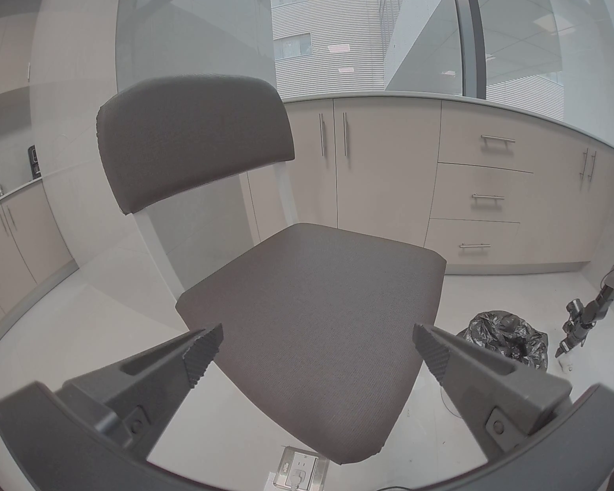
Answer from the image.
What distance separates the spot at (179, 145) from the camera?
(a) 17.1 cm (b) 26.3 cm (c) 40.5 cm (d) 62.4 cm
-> (b) 26.3 cm
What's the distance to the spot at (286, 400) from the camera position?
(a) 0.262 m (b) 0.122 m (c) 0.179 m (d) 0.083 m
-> (c) 0.179 m
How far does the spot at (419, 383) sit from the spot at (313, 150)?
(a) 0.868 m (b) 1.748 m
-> (a) 0.868 m
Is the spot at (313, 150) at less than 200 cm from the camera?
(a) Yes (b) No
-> (a) Yes
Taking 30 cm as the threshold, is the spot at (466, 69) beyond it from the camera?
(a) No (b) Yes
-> (b) Yes
